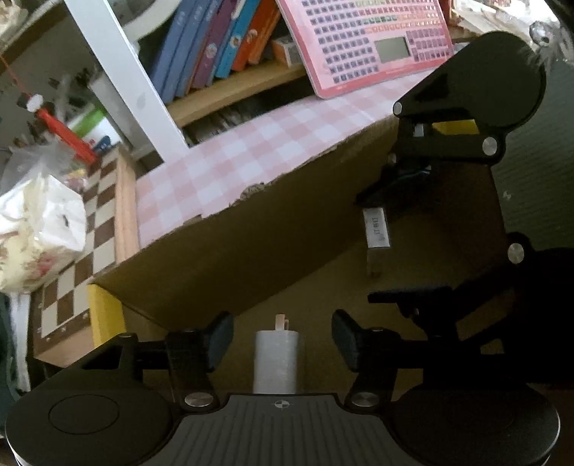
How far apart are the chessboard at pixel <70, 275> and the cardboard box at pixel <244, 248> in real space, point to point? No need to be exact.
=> 211 mm
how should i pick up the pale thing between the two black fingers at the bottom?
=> grip it gently by its sides
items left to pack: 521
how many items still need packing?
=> 521 items
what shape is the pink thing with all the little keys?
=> it's flat and roughly rectangular.
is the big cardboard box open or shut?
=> open at the top
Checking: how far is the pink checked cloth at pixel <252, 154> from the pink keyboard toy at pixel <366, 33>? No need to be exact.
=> 267 mm
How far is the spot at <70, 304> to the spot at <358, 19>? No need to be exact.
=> 517 mm
